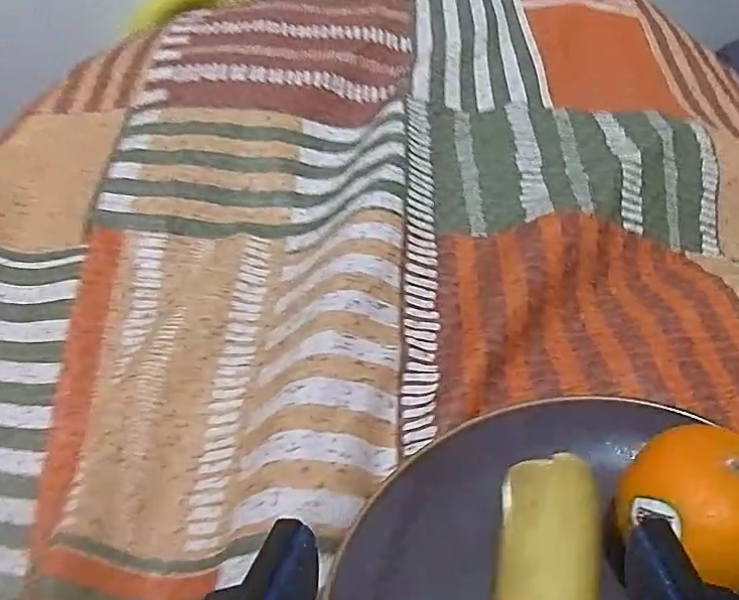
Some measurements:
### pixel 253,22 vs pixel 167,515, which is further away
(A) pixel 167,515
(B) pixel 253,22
(B) pixel 253,22

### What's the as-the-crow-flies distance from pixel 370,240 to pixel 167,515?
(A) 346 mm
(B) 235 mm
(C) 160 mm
(C) 160 mm

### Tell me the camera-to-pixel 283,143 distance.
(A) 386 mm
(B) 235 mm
(A) 386 mm

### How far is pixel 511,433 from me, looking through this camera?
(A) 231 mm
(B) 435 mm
(A) 231 mm

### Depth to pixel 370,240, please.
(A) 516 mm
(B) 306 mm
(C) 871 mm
(B) 306 mm

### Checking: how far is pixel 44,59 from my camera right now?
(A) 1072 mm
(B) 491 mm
(A) 1072 mm

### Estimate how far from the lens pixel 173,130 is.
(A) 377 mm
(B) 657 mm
(A) 377 mm

